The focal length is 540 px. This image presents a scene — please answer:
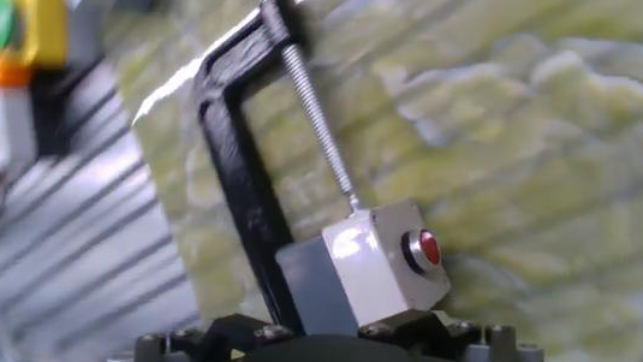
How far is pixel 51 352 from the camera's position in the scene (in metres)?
0.664

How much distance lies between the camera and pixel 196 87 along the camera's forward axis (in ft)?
1.563

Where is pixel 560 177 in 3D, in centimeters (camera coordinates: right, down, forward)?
(15.0, -0.2, 33.9)

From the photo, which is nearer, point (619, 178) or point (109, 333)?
point (619, 178)

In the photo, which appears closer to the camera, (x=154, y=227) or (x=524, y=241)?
(x=524, y=241)

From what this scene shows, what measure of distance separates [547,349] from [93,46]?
492 mm

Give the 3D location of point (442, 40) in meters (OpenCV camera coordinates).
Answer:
(0.083, -0.096, 0.366)

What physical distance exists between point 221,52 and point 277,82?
0.053 m

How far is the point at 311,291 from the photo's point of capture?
0.361 meters

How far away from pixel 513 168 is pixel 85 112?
44.6 centimetres

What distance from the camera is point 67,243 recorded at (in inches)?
24.73

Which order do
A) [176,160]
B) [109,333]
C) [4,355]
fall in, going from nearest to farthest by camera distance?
1. [176,160]
2. [109,333]
3. [4,355]

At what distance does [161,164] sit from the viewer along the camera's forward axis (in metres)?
0.532

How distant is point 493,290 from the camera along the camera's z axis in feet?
1.221

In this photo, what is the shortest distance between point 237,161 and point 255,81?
0.070 metres

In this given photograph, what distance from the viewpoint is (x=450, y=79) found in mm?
368

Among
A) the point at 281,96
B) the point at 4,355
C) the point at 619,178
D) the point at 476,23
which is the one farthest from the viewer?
the point at 4,355

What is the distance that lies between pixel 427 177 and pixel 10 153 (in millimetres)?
425

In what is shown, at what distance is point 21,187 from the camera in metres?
0.666

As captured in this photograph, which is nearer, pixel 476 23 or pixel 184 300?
pixel 476 23

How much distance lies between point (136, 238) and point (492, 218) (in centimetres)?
36.7

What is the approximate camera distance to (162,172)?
0.532 metres

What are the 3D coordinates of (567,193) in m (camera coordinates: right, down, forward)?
(0.154, 0.007, 0.338)
